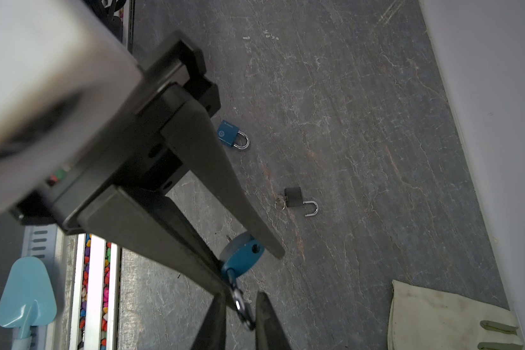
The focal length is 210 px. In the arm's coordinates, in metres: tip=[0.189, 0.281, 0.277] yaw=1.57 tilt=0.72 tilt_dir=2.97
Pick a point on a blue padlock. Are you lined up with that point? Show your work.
Blue padlock: pixel (242, 260)
Spot straight below the gripper: (212, 256)
Offset right in the image ≈ 0.005 m
Offset up in the image ≈ 0.017 m
Image right, in the arm's axes = (cos(yaw), sin(yaw)) = (cos(1.57), sin(1.57)) = (0.001, 1.000)
Image up, in the arm's axes = (-sin(yaw), cos(yaw)) = (-1.000, 0.001)
Move = offset right × image right + offset up × image up = 0.005 × (0.001, 1.000) + 0.017 × (-1.000, 0.001) = (-0.017, 0.005) m
New position = tip + move = (0.189, 0.281) + (-0.017, 0.005) = (0.172, 0.286) m
Length of the move = √((-0.017)² + 0.005²) = 0.018 m
Lined up (within 0.02 m)? 0.018 < 0.02, so yes
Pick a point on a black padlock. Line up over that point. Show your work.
Black padlock: pixel (293, 197)
Spot straight below the gripper: (212, 256)
Offset right in the image ≈ 0.142 m
Offset up in the image ≈ 0.094 m
Image right, in the arm's axes = (cos(yaw), sin(yaw)) = (cos(1.57), sin(1.57)) = (0.001, 1.000)
Image up, in the arm's axes = (-sin(yaw), cos(yaw)) = (-1.000, 0.001)
Move = offset right × image right + offset up × image up = 0.142 × (0.001, 1.000) + 0.094 × (-1.000, 0.001) = (-0.094, 0.142) m
New position = tip + move = (0.189, 0.281) + (-0.094, 0.142) = (0.095, 0.423) m
Length of the move = √((-0.094)² + 0.142²) = 0.170 m
Lined up to begin with (within 0.02 m)? 0.170 ≥ 0.02, so no
